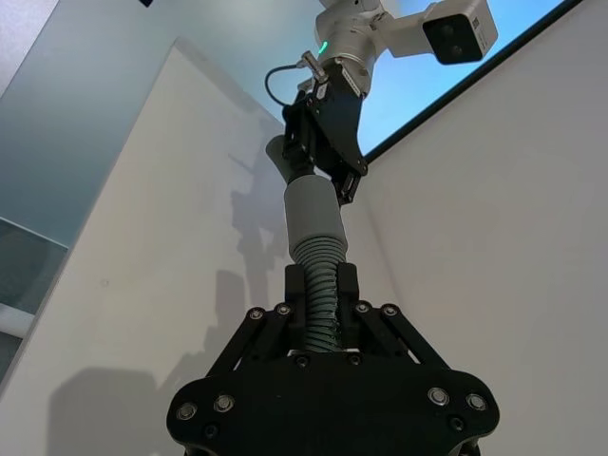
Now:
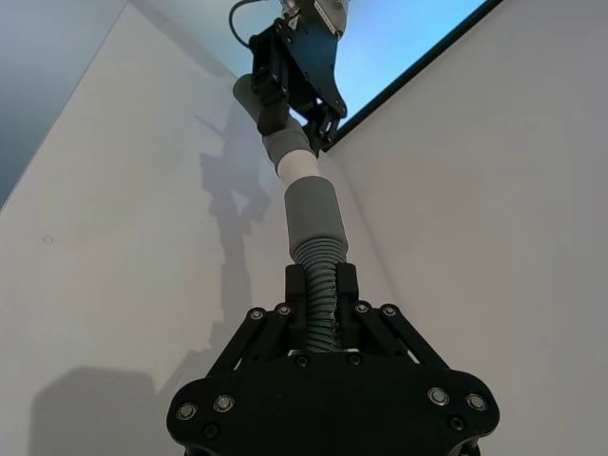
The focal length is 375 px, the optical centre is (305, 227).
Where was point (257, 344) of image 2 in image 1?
on the gripper
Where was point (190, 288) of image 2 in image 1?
[218, 322]
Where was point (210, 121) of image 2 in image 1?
[241, 158]
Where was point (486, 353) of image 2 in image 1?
[497, 392]
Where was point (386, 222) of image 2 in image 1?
[403, 253]
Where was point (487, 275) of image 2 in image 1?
[501, 314]
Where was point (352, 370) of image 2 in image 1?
on the gripper
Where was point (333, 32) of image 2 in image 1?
[359, 94]
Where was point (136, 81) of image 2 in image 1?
[178, 125]
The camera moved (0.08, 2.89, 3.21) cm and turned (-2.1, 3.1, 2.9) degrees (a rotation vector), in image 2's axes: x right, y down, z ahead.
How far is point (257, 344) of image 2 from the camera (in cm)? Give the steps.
In image 1: it moves with the camera, so can't triangulate
Depth by eye ≈ 14.1 cm
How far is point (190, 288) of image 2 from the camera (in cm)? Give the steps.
In image 1: (218, 322)
Lens distortion: small
Without the rotation = (218, 322) rotated by (2.1, -3.1, -2.9) degrees = (202, 314)
Parallax in y = 314 - 288 = 26 px
Pixels from centre = 314 - 227 = 87 px
Depth = (focal length × move down - pixels from centre × move ahead) / parallax = (375 × 2.89 - 87 × 3.21) / 26 = (1083.75 - 279.27) / 26 = 804.48 / 26 = 30.9 cm
